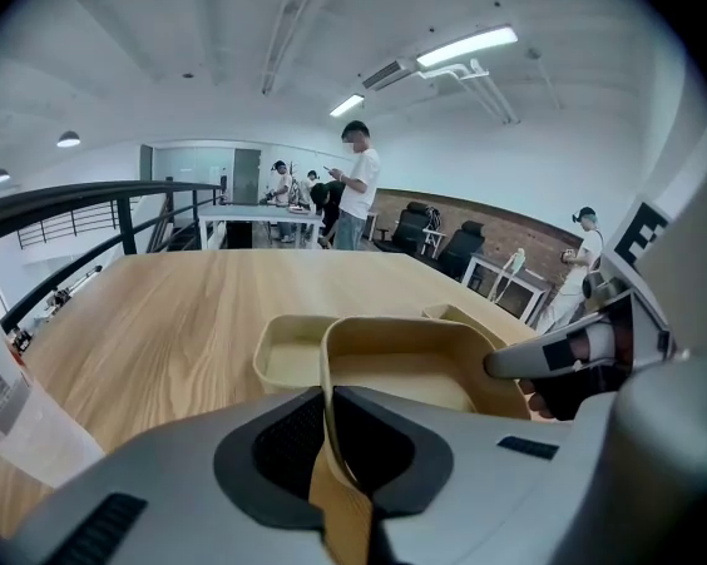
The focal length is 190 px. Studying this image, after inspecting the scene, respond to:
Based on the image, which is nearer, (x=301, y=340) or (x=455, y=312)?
(x=301, y=340)

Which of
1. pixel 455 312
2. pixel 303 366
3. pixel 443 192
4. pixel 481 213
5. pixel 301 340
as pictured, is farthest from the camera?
pixel 443 192

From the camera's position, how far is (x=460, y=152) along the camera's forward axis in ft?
8.27

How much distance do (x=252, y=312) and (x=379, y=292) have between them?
11.66 inches

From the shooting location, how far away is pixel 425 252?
2.52 metres

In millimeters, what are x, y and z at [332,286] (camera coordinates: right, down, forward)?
(-49, 9, 449)

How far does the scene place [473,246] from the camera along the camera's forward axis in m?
2.08

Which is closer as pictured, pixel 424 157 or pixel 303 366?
pixel 303 366

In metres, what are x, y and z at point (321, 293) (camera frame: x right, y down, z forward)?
(-0.069, 0.024, 0.405)

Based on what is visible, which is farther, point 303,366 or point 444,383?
point 303,366

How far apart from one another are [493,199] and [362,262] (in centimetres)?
274.5

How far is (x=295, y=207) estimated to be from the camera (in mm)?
1929

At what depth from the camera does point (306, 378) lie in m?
0.20

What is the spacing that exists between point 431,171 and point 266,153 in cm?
389.2

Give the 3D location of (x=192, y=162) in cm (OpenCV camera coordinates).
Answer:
(-386.3, -309.9, 326.3)

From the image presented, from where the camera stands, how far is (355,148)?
1442 mm

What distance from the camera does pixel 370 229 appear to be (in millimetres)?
4785

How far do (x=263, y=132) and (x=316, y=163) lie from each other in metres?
1.43

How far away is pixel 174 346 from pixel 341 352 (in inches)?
9.34

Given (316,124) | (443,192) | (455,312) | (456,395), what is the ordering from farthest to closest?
1. (316,124)
2. (443,192)
3. (455,312)
4. (456,395)

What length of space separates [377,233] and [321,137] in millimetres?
2727

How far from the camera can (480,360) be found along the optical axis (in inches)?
6.03

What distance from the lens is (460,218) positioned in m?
2.81
